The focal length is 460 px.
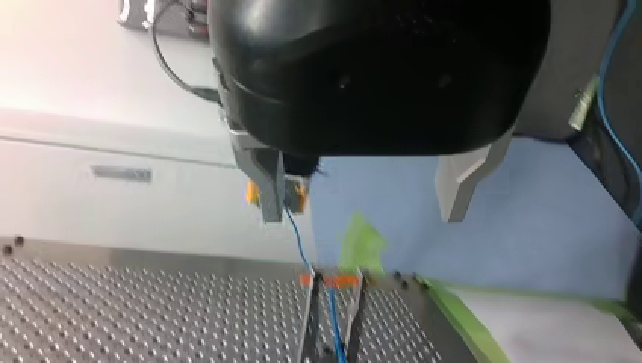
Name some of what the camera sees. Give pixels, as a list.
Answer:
- cable (302, 254)

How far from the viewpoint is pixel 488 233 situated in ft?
3.008

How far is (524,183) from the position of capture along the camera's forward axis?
3.368ft

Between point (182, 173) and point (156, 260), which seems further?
point (182, 173)

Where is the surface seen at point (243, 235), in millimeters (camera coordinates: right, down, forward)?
(-200, 95, 1105)

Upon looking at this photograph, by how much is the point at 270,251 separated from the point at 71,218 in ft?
1.470

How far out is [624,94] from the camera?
996mm

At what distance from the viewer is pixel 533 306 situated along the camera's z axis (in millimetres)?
665

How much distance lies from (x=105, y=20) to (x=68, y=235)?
0.540 metres

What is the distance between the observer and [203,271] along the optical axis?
580 millimetres

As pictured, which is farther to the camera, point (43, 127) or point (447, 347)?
point (43, 127)

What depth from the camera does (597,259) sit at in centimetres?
85.9

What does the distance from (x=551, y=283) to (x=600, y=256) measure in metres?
0.129

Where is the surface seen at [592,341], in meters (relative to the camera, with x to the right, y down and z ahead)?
(0.345, 0.188, 0.598)

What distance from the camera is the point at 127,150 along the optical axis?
3.371 ft

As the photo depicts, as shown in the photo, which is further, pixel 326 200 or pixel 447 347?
pixel 326 200

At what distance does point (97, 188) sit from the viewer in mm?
1023

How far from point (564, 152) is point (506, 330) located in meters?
0.701
